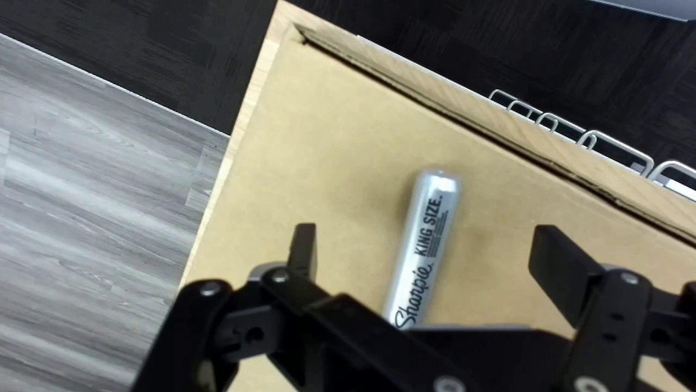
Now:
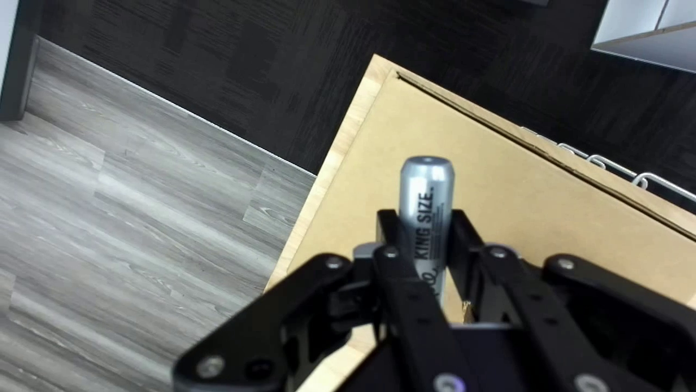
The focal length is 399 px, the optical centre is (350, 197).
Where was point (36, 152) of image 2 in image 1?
out of view
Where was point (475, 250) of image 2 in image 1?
on the gripper
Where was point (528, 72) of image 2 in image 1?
[503, 23]
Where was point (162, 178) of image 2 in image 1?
[84, 161]
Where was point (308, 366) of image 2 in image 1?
on the gripper
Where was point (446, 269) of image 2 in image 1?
moved
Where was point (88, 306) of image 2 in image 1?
[18, 308]
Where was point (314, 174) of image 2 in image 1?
hidden
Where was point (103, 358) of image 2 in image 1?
[44, 361]
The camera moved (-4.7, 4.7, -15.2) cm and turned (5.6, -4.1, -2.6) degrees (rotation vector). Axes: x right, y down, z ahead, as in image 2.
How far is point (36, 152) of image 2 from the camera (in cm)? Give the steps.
In image 1: out of view, so can't triangulate
Estimated depth: about 146.5 cm
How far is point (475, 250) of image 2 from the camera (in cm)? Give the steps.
In image 1: it moves with the camera, so can't triangulate
Estimated depth: about 13.6 cm
